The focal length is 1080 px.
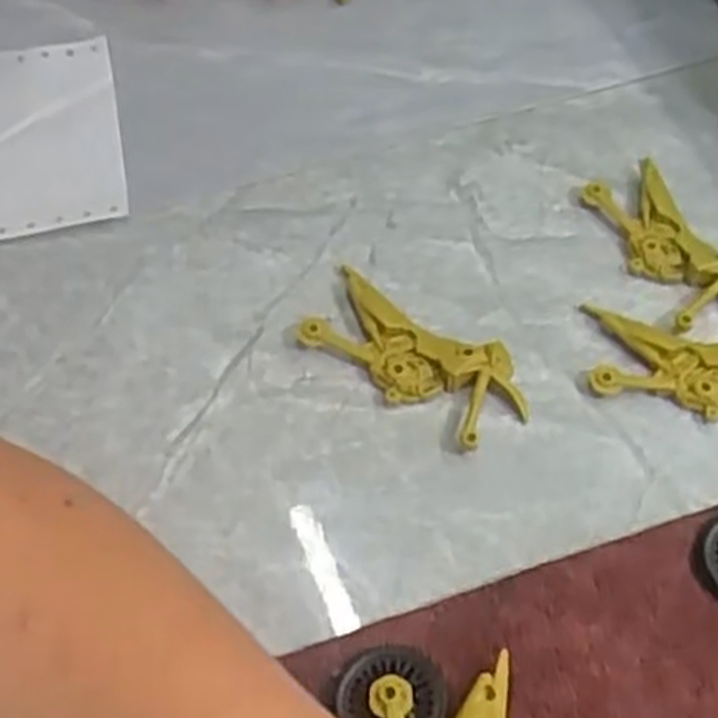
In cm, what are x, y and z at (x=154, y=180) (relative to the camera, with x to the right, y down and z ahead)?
(-10.0, -8.7, 52.7)

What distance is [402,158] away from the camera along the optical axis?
1.772 ft

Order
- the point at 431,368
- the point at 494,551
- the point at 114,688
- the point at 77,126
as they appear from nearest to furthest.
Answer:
the point at 114,688 < the point at 494,551 < the point at 431,368 < the point at 77,126

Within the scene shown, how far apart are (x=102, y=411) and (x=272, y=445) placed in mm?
72

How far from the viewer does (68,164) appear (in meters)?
0.524

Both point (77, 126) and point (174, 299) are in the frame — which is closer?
point (174, 299)

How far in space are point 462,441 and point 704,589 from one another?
4.22 inches

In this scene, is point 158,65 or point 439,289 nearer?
point 439,289

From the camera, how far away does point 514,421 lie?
17.63 inches

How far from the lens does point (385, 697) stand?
36.0 cm

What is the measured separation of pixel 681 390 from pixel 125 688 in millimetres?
264

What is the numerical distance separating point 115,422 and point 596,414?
0.652 feet

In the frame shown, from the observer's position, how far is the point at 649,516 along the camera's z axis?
0.418 m

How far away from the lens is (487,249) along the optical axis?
0.500 meters

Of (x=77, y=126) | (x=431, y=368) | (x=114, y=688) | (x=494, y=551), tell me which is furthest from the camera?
(x=77, y=126)

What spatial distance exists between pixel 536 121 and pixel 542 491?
0.216 meters

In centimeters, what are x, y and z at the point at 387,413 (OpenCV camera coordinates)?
(1.2, 2.3, 44.9)

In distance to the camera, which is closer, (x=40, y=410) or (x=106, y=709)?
(x=106, y=709)

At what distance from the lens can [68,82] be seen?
56.4 centimetres

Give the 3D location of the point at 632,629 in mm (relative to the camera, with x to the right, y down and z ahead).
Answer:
(99, 98, 389)

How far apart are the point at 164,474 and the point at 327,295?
0.110 metres

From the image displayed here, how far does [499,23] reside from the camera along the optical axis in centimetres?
59.7

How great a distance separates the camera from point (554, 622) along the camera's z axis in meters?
0.389
